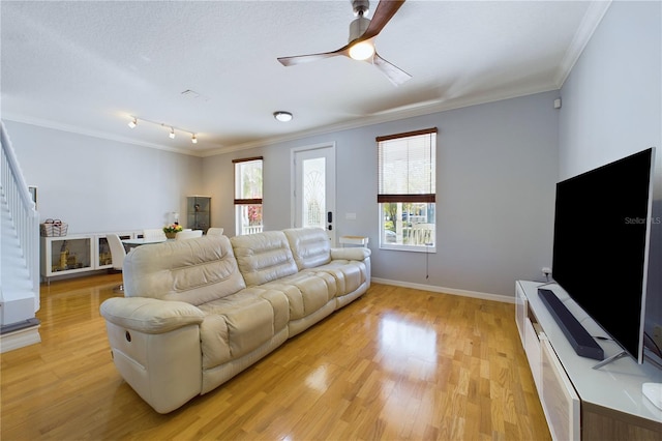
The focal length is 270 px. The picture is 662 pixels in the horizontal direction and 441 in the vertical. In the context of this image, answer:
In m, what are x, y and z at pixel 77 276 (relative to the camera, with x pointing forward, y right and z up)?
(4.62, -4.37, -0.97)

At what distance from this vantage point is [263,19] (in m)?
2.01

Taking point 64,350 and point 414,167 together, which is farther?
point 414,167

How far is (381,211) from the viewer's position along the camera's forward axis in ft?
13.8

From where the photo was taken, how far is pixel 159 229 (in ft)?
17.3

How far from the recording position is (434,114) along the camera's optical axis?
12.2 feet

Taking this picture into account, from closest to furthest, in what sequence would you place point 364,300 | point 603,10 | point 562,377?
point 562,377 → point 603,10 → point 364,300

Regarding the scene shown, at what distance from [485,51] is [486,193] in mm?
1639

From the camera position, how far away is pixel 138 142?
534 cm

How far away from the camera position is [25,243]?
2770 mm

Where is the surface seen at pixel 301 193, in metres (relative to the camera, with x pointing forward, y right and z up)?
(5.04, -0.55, 0.51)

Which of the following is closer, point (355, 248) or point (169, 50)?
point (169, 50)

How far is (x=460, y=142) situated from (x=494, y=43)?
4.43 ft

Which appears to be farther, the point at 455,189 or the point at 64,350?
the point at 455,189

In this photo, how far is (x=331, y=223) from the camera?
4668 mm

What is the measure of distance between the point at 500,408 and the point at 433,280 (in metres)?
2.25

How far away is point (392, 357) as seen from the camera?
215 centimetres

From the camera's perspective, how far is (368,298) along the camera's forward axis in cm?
354

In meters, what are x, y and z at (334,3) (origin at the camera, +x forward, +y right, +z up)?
(1.85, 0.02, 1.49)

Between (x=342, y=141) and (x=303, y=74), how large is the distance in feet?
5.76

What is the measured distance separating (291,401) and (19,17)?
3332mm

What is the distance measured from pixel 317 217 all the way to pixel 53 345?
3.53 meters

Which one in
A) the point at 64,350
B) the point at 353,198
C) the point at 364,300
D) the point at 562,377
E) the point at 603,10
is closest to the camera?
the point at 562,377
